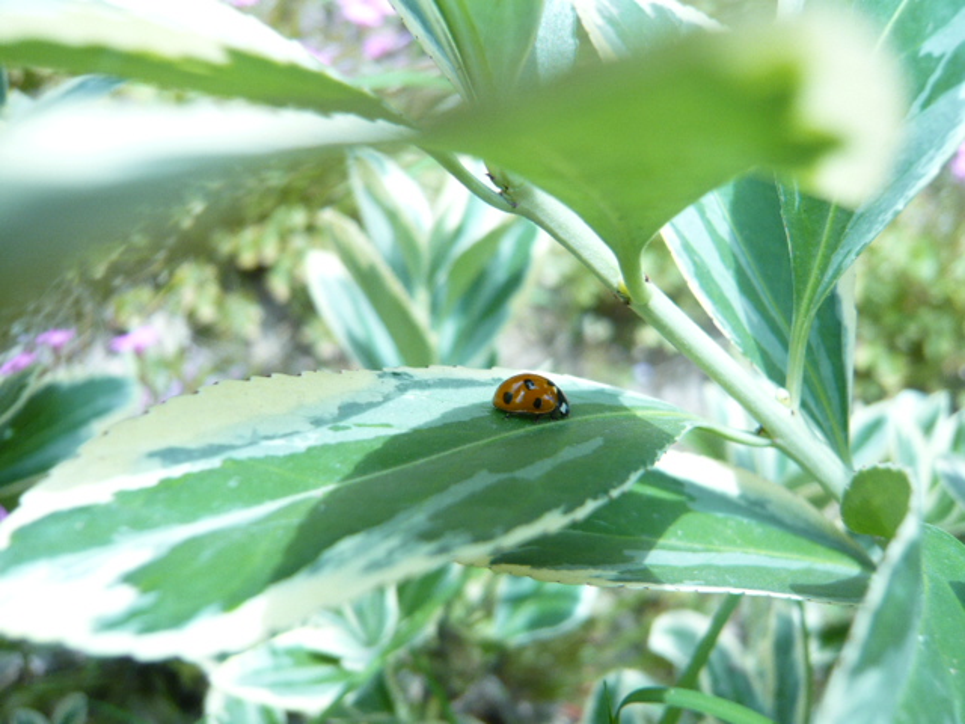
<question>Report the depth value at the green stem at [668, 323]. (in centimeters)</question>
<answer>10.4</answer>
